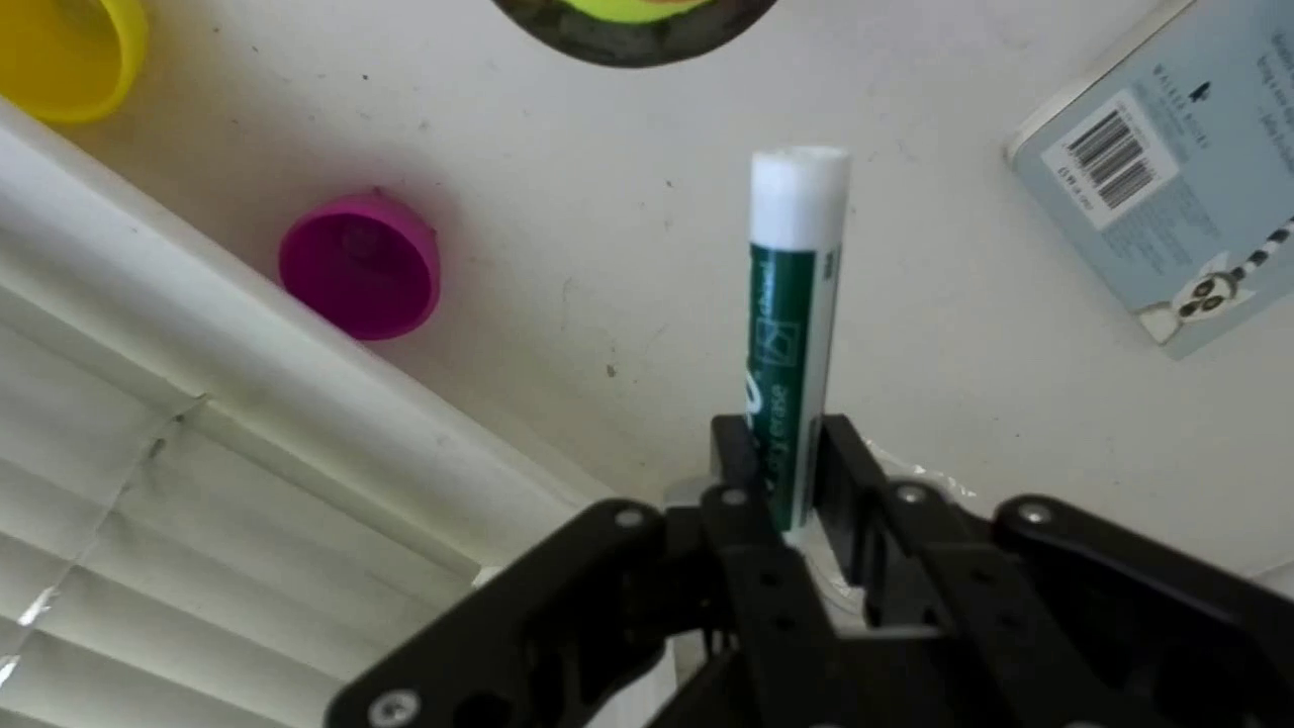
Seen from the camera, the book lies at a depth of 31.0 cm.
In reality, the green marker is 1.6 cm wide.
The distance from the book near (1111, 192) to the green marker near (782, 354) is 24.4 cm.
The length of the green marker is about 8.1 cm.
